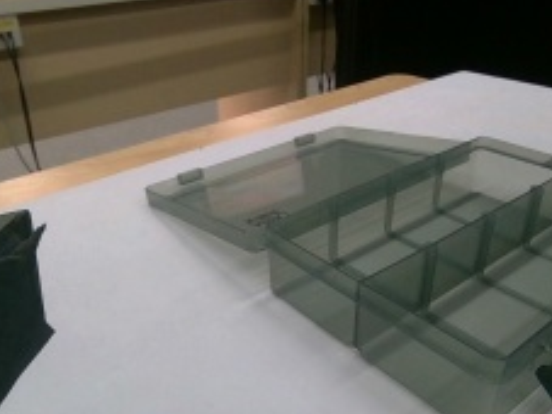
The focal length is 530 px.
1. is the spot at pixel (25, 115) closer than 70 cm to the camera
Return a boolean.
false
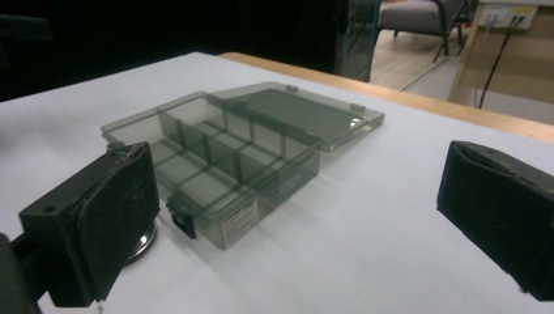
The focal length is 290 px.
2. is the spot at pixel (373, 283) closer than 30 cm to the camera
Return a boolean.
true
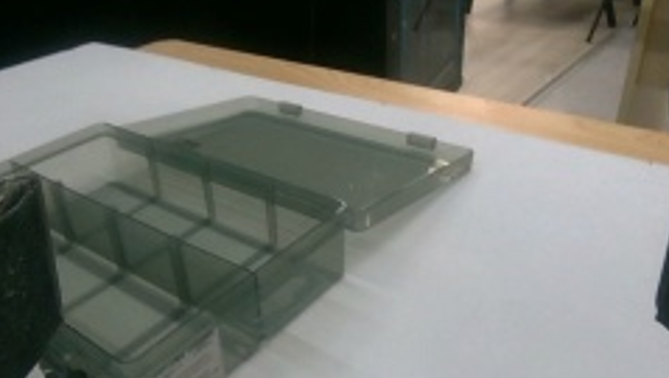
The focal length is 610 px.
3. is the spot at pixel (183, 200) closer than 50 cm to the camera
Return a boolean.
true
